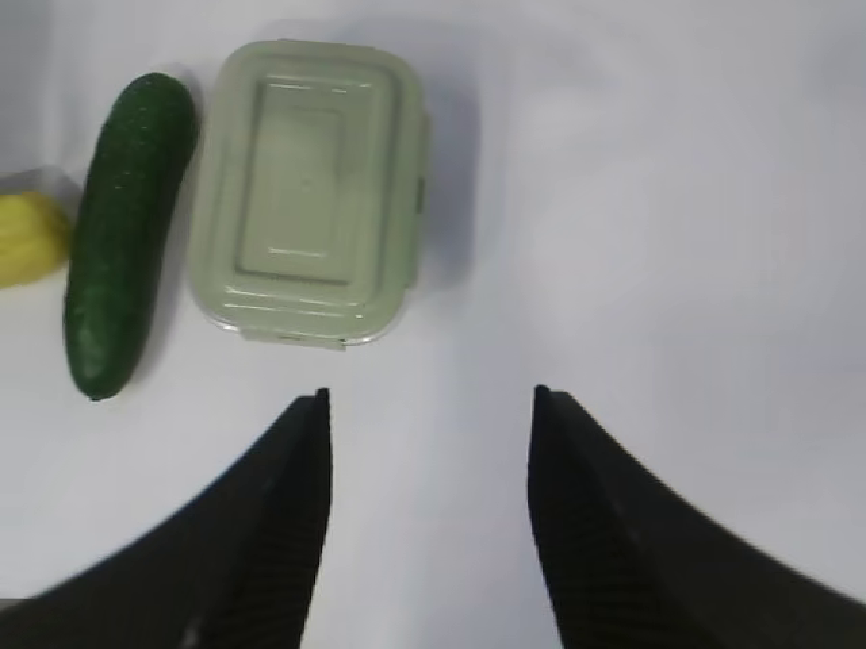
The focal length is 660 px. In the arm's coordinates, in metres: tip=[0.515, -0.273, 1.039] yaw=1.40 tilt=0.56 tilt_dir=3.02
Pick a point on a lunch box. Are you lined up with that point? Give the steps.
Lunch box: pixel (309, 189)
Where the gripper would land: (433, 406)
Offset right in the picture ~ -0.057 m
Offset up in the picture ~ 0.102 m
Picture right, in the arm's axes = (cos(yaw), sin(yaw)) = (cos(1.40), sin(1.40)) = (0.170, 0.985)
Picture up, in the arm's axes = (-sin(yaw), cos(yaw)) = (-0.985, 0.170)
Move = offset right * picture right + offset up * picture up = -0.057 * (0.170, 0.985) + 0.102 * (-0.985, 0.170) = (-0.110, -0.039) m
New position = tip + move = (0.515, -0.273) + (-0.110, -0.039) = (0.405, -0.312) m
Distance to move = sqrt((-0.110)**2 + (-0.039)**2) = 0.117 m
Lined up (within 0.02 m)? 0.117 >= 0.02, so no
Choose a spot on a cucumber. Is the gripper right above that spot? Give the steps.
Cucumber: pixel (126, 230)
Where the gripper would land: (433, 406)
Offset right in the picture ~ -0.152 m
Offset up in the picture ~ 0.088 m
Picture right, in the arm's axes = (cos(yaw), sin(yaw)) = (cos(1.40), sin(1.40)) = (0.170, 0.985)
Picture up, in the arm's axes = (-sin(yaw), cos(yaw)) = (-0.985, 0.170)
Move = offset right * picture right + offset up * picture up = -0.152 * (0.170, 0.985) + 0.088 * (-0.985, 0.170) = (-0.113, -0.135) m
New position = tip + move = (0.515, -0.273) + (-0.113, -0.135) = (0.402, -0.408) m
Distance to move = sqrt((-0.113)**2 + (-0.135)**2) = 0.176 m
Lined up (within 0.02 m)? 0.176 >= 0.02, so no
